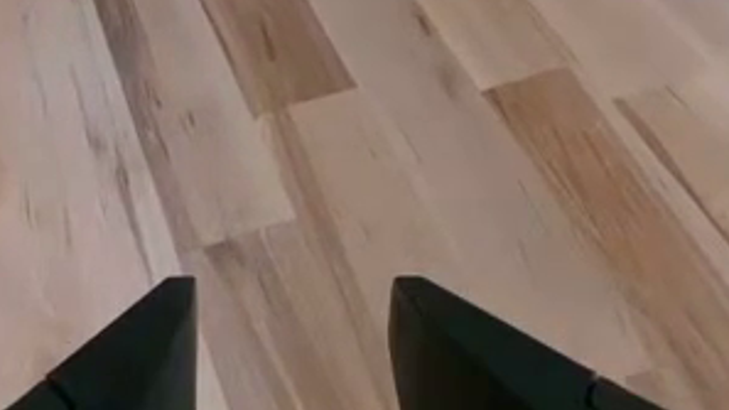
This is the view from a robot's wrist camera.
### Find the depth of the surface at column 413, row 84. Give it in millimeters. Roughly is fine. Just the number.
319

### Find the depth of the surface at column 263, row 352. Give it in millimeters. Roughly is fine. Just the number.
251

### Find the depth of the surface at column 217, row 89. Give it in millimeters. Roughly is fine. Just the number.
309

